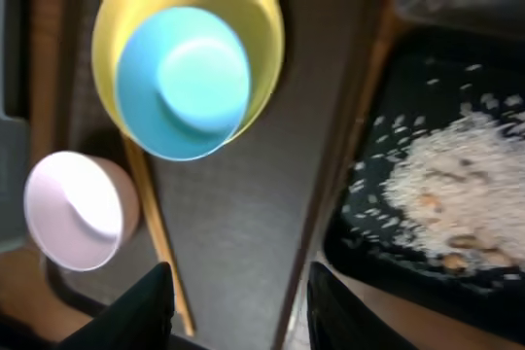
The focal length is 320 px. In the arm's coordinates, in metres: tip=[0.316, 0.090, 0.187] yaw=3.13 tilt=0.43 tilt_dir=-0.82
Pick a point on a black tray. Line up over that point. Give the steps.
Black tray: at (497, 302)
Spot straight below the gripper: (304, 187)
Error right in the picture ≈ 0.153 m
Error up in the picture ≈ -0.083 m
Picture right, in the arm's axes = (cos(yaw), sin(yaw)) = (cos(3.13), sin(3.13)) = (-1.000, 0.012)
Picture up, in the arm's axes = (-sin(yaw), cos(yaw)) = (-0.012, -1.000)
Move = error right × picture right + error up × picture up = 0.153 × (-1.000, 0.012) + (-0.083) × (-0.012, -1.000) = (-0.152, 0.085) m
New position = tip + move = (0.316, 0.090) + (-0.152, 0.085) = (0.164, 0.175) m
Length of the move = √((-0.152)² + 0.085²) = 0.174 m
Lined up to begin with (within 0.02 m)? 0.174 ≥ 0.02, so no
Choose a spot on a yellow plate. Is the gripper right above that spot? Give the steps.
Yellow plate: at (253, 16)
Spot straight below the gripper: (304, 187)
Error right in the picture ≈ -0.046 m
Error up in the picture ≈ 0.146 m
Picture right, in the arm's axes = (cos(yaw), sin(yaw)) = (cos(3.13), sin(3.13)) = (-1.000, 0.012)
Picture up, in the arm's axes = (-sin(yaw), cos(yaw)) = (-0.012, -1.000)
Move = error right × picture right + error up × picture up = -0.046 × (-1.000, 0.012) + 0.146 × (-0.012, -1.000) = (0.044, -0.147) m
New position = tip + move = (0.316, 0.090) + (0.044, -0.147) = (0.360, -0.057) m
Length of the move = √(0.044² + (-0.147)²) = 0.153 m
Lined up (within 0.02 m)? 0.153 ≥ 0.02, so no
